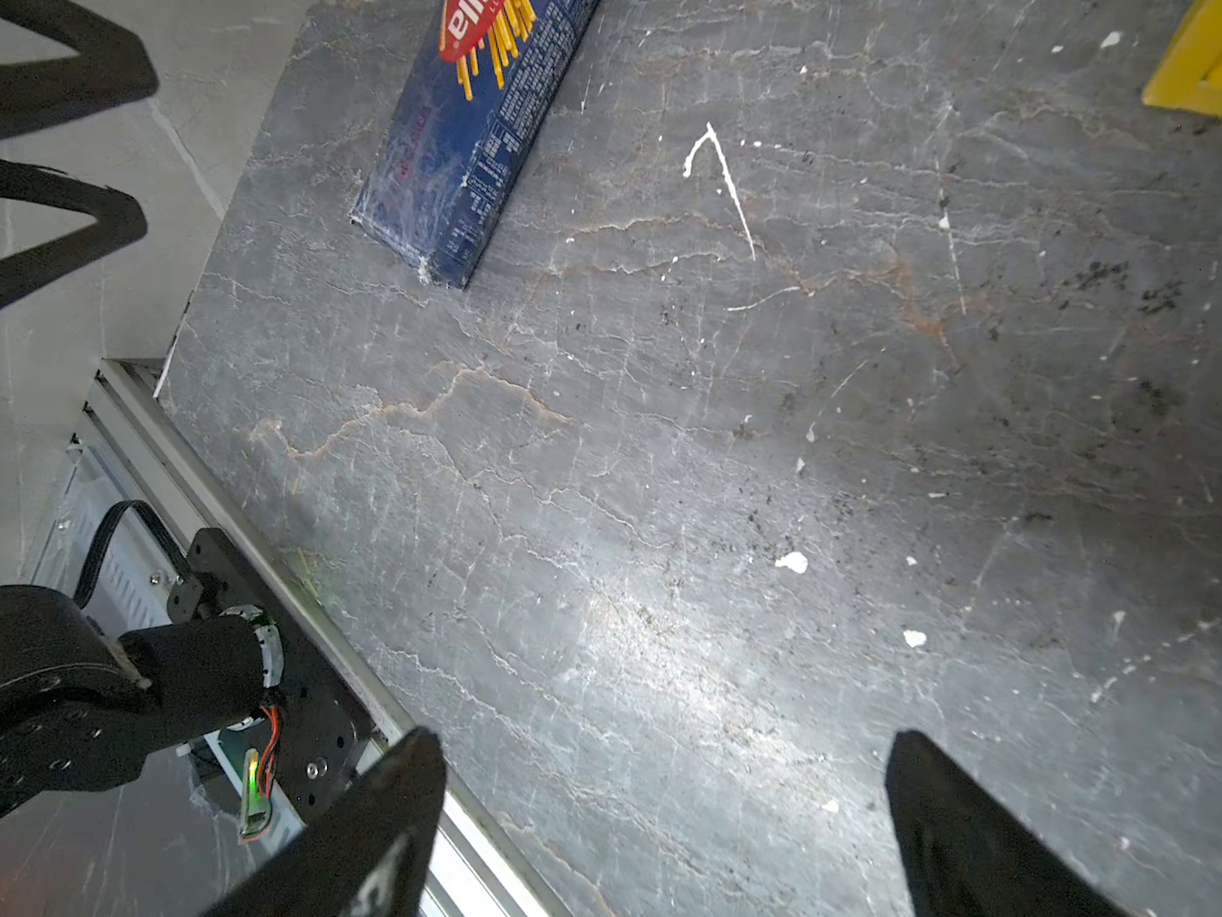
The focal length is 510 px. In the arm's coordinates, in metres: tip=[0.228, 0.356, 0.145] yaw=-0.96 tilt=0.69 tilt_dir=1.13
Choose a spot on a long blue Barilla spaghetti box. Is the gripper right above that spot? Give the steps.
Long blue Barilla spaghetti box: pixel (498, 49)
Going straight down, the gripper lands at: (786, 621)
Error right in the picture: about -0.126 m
Error up in the picture: about 0.259 m
Picture right, in the arm's axes = (cos(yaw), sin(yaw)) = (cos(-0.96), sin(-0.96)) = (0.574, -0.819)
Picture up, in the arm's axes = (-sin(yaw), cos(yaw)) = (0.819, 0.574)
Move = error right * picture right + error up * picture up = -0.126 * (0.574, -0.819) + 0.259 * (0.819, 0.574) = (0.140, 0.252) m
New position = tip + move = (0.228, 0.356) + (0.140, 0.252) = (0.368, 0.608) m
Length of the move = sqrt(0.140^2 + 0.252^2) = 0.288 m
Lined up (within 0.02 m)? 0.288 >= 0.02, so no
